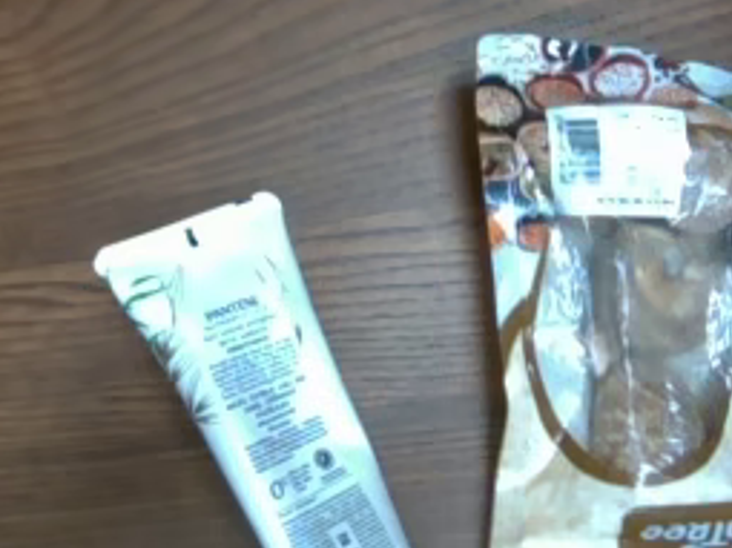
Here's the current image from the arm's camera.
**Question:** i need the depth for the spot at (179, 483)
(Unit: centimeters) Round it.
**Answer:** Close to 36 centimeters.

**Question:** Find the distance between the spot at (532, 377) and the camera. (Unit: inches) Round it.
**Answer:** Roughly 14 inches from the viewpoint.

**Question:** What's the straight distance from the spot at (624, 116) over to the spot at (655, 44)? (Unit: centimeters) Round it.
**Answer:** It comes to 5 centimeters.

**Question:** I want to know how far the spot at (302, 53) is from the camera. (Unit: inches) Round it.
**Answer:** 15 inches, roughly.

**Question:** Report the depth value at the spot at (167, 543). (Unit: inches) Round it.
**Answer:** Its depth is about 14 inches.

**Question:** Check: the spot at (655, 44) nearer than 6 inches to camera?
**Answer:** no

